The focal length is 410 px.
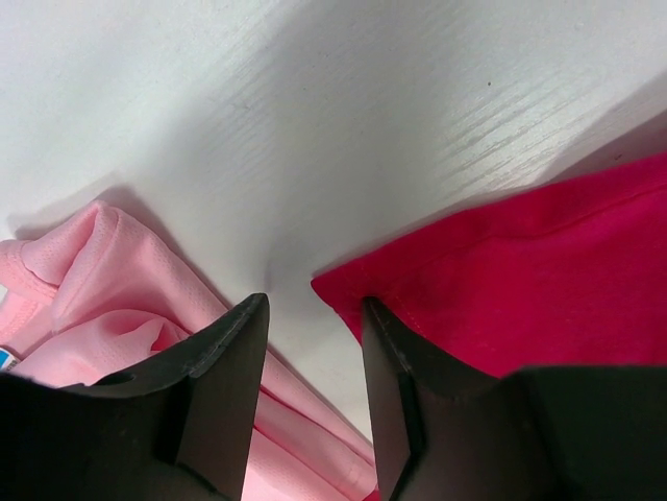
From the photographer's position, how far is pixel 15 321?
0.184m

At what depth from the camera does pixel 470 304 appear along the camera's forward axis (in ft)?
0.457

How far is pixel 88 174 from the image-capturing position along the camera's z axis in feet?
0.457

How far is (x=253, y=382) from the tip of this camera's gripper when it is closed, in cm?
3.5

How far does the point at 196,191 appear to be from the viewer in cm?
13.7

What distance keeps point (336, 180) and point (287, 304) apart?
0.056 metres

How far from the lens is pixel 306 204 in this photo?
13.3cm

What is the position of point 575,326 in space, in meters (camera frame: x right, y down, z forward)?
(0.082, 0.023, 0.134)

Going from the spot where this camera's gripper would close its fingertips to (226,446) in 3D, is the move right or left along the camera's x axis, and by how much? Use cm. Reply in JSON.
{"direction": "left", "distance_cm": 2.0}

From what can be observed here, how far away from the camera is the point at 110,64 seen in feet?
0.385

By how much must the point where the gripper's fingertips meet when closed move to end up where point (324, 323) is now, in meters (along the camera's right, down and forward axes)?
(0.004, 0.009, 0.012)

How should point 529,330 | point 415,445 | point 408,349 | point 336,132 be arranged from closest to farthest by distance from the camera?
point 415,445
point 408,349
point 336,132
point 529,330

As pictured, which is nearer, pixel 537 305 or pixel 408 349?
pixel 408 349

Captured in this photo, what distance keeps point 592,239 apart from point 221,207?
11.6 cm

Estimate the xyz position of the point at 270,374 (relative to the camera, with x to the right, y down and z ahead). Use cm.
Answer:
(-2.5, 4.9, 17.2)

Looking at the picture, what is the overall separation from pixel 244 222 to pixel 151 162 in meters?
0.036

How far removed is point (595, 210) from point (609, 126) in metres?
0.022

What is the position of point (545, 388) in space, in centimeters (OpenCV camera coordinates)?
(1.8, 1.1, 3.4)

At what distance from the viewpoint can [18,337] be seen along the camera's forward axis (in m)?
0.191

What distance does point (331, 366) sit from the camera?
17.5 cm

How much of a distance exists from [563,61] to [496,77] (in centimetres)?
1.6

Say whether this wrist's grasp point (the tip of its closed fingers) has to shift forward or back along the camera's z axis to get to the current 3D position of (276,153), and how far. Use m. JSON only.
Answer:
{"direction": "back", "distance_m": 0.024}

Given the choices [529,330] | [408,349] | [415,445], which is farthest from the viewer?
[529,330]

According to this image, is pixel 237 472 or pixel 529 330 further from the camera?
pixel 529 330

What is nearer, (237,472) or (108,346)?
(237,472)

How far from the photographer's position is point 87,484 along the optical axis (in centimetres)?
4.8
